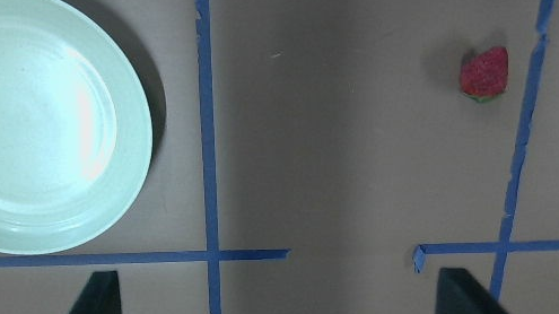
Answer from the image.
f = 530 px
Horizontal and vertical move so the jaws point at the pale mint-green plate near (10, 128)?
left by 18.5 centimeters and up by 1.0 centimeters

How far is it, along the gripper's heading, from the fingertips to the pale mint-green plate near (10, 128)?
around 23.2 centimeters

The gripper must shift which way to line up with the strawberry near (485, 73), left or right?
right

